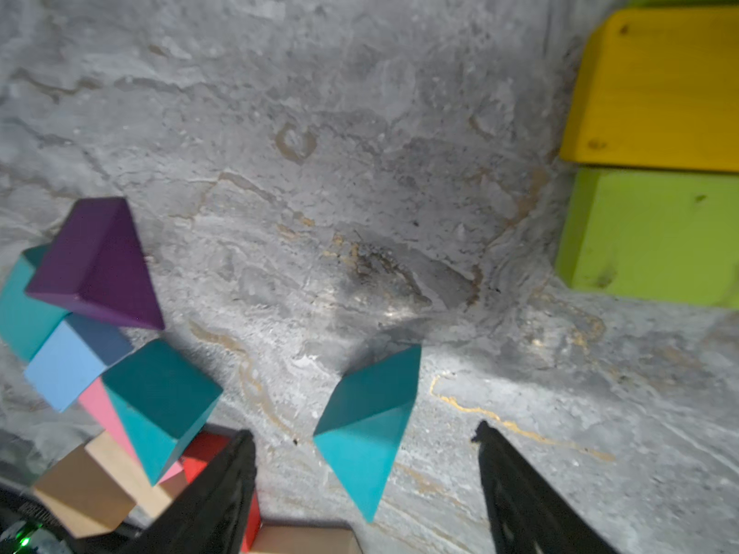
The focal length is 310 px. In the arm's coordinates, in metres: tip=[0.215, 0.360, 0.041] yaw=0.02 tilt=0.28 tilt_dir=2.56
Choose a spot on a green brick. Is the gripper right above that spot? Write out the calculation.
Green brick: at (705, 239)
Where the gripper would land: (372, 444)
Error right in the image ~ 0.080 m
Error up in the image ~ 0.060 m
Image right, in the arm's axes = (cos(yaw), sin(yaw)) = (cos(0.02), sin(0.02)) = (1.000, 0.020)
Image up, in the arm's axes = (-sin(yaw), cos(yaw)) = (-0.020, 1.000)
Move = error right * image right + error up * image up = 0.080 * (1.000, 0.020) + 0.060 * (-0.020, 1.000) = (0.079, 0.062) m
New position = tip + move = (0.215, 0.360) + (0.079, 0.062) = (0.294, 0.422) m
Length of the move = sqrt(0.079**2 + 0.062**2) = 0.100 m
Lined up (within 0.02 m)? 0.100 >= 0.02, so no
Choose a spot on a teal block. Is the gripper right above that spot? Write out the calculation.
Teal block: at (24, 320)
Where the gripper would land: (372, 444)
Error right in the image ~ -0.175 m
Error up in the image ~ 0.009 m
Image right, in the arm's axes = (cos(yaw), sin(yaw)) = (cos(0.02), sin(0.02)) = (1.000, 0.020)
Image up, in the arm's axes = (-sin(yaw), cos(yaw)) = (-0.020, 1.000)
Move = error right * image right + error up * image up = -0.175 * (1.000, 0.020) + 0.009 * (-0.020, 1.000) = (-0.175, 0.005) m
New position = tip + move = (0.215, 0.360) + (-0.175, 0.005) = (0.040, 0.365) m
Length of the move = sqrt((-0.175)**2 + 0.005**2) = 0.175 m
Lined up (within 0.02 m)? 0.175 >= 0.02, so no
